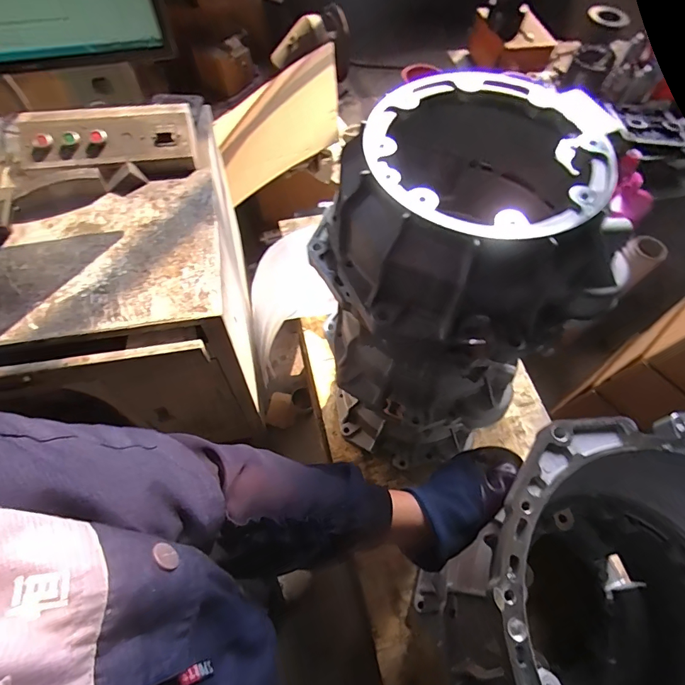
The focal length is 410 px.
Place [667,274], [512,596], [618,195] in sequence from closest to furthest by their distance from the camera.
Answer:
[512,596]
[618,195]
[667,274]

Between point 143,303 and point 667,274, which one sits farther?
point 667,274

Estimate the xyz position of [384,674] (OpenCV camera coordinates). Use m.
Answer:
(0.072, 0.571, 0.702)

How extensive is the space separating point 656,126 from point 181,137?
1.334 m

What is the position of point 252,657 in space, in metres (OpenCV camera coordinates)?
(-0.057, 0.199, 0.257)

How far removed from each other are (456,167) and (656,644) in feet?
2.365

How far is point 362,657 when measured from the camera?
91.3 centimetres

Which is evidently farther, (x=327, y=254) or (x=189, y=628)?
(x=327, y=254)

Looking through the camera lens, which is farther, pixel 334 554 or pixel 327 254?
pixel 327 254

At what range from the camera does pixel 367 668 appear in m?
0.890

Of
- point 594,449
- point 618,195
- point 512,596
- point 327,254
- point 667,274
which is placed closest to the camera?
point 512,596

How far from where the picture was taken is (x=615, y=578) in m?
0.655

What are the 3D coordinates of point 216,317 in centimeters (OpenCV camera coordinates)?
(-21.2, -4.2, 68.9)

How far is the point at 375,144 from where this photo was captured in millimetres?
415

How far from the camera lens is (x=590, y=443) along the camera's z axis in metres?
0.397

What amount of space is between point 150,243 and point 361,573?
28.99 inches

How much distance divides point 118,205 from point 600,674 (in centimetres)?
112.8

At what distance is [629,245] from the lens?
1.128 metres

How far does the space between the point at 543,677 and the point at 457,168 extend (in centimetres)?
59.6

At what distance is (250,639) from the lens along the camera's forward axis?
0.267 meters

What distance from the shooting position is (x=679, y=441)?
39.9 centimetres

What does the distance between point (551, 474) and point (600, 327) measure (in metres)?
1.488

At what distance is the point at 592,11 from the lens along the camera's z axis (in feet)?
4.151
